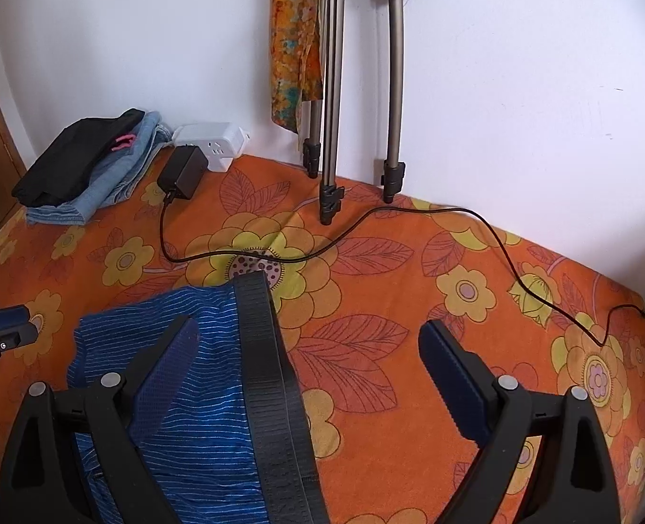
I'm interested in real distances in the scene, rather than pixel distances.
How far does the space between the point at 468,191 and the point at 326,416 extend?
289 millimetres

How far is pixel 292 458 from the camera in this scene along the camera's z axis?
0.563 feet

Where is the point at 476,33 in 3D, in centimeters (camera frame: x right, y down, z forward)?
(15.0, -20.8, 18.2)

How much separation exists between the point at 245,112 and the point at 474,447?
1.511 feet

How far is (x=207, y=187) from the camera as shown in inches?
14.30

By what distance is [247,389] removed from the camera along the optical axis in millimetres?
185

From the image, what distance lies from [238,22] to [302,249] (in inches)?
11.34

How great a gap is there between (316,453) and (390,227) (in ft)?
0.79

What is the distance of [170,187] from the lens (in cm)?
31.9

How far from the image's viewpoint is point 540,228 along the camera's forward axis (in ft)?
0.98

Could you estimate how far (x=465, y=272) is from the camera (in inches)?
11.20

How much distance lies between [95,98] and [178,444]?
702 mm

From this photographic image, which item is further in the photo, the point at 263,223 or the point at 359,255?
the point at 263,223

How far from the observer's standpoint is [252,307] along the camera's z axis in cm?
24.3

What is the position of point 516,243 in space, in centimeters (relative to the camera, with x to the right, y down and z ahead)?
(24.7, -1.9, 31.3)

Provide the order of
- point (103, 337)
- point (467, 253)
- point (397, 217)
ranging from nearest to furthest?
1. point (103, 337)
2. point (467, 253)
3. point (397, 217)

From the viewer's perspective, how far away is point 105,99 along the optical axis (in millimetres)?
425

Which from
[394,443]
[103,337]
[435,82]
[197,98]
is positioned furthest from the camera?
[197,98]

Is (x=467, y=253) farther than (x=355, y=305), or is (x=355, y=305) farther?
(x=467, y=253)

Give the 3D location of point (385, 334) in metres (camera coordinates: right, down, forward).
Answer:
(0.054, 0.062, 0.241)

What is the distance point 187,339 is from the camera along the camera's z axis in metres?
0.10

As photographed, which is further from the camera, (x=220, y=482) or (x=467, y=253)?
(x=467, y=253)

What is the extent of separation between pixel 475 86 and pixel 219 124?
305 mm
